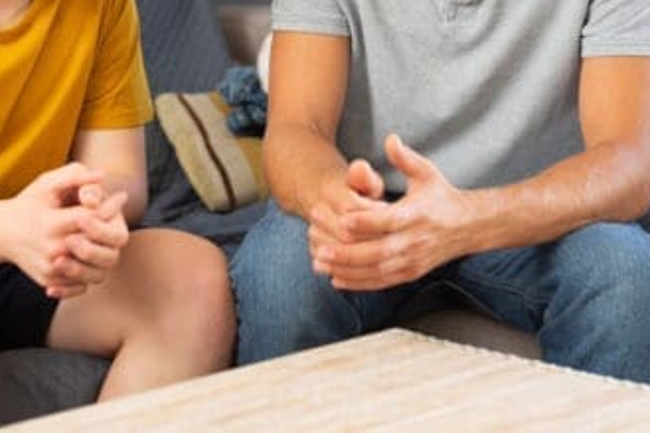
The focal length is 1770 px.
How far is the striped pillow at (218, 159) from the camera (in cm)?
251.2
